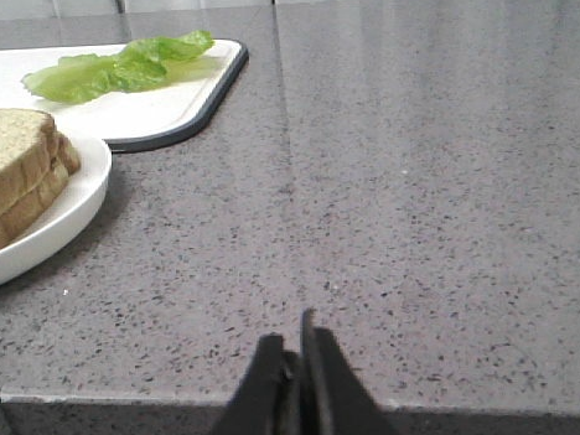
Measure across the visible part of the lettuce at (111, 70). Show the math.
Actual span ≈ 13.7 cm
Opposite edges: (26, 87), (201, 54)
Apparent span = sqrt((201 - 26)^2 + (87 - 54)^2) = 178 px
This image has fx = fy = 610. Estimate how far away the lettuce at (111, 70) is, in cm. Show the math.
Depth = focal length * actual span / apparent span = 610 * 13.7 / 178 = 46.9 cm
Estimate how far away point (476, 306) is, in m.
0.230
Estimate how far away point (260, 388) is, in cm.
9.1
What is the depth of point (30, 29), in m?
0.738
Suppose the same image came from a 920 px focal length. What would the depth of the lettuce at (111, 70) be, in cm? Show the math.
Depth = focal length * actual span / apparent span = 920 * 13.7 / 178 = 70.8 cm
